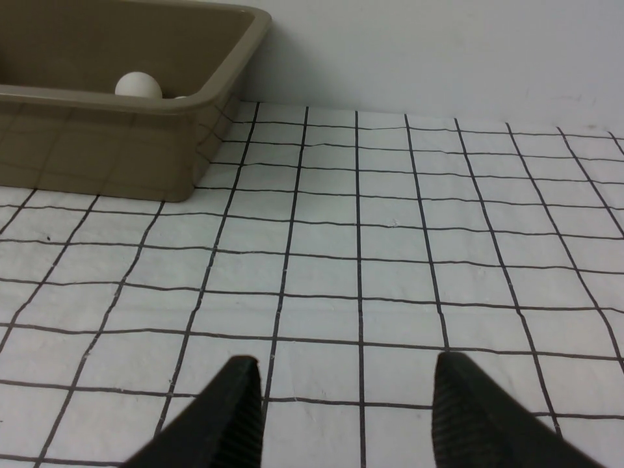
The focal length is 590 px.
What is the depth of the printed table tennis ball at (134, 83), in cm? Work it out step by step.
Real size: about 3.5 cm
Opposite edges: (117, 82), (158, 86)
Size in the image = sqrt((158 - 117)^2 + (86 - 82)^2) = 41 px
Distance from the camera = focal length * real size / size in the image = 590 * 3.5 / 41 = 50.4 cm
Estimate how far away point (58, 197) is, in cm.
44.0
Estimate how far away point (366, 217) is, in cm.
43.5
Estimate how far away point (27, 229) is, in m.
0.406
